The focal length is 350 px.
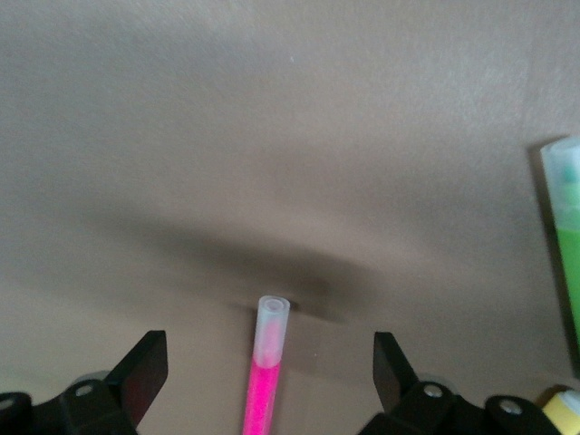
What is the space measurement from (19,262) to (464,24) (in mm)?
240

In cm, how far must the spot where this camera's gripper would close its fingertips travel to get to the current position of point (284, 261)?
4.4

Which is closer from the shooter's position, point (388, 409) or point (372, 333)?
point (388, 409)

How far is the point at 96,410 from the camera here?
3.73 inches

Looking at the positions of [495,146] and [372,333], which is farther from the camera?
[372,333]

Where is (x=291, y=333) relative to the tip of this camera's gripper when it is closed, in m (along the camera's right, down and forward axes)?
(0.010, -0.003, 0.020)

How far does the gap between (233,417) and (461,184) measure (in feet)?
0.604

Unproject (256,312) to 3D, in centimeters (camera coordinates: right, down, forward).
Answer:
(-1.9, 4.7, 18.3)

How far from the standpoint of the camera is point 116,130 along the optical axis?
0.157 meters

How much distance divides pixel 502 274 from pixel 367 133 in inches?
3.53

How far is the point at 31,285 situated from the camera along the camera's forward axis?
0.637ft

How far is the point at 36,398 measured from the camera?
0.227 meters

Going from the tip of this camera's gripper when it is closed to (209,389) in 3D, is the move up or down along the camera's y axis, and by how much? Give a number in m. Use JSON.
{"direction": "down", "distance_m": 0.037}

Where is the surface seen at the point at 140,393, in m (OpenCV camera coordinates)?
(-0.055, 0.062, 0.125)

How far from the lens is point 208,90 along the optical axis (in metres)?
0.146

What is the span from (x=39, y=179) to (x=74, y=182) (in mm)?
19

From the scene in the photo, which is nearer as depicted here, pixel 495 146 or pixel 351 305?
pixel 495 146

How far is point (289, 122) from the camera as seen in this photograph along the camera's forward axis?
14.7 centimetres

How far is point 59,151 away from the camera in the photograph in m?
0.164

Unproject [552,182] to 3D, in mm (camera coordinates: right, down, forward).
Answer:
(103, -15, 138)

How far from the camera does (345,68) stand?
137mm

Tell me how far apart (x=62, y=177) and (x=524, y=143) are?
0.674 feet

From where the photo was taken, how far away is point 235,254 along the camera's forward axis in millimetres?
172

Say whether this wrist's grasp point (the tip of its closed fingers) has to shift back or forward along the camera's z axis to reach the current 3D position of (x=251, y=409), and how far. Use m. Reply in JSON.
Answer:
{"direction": "forward", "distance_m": 0.037}

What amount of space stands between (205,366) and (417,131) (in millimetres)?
167
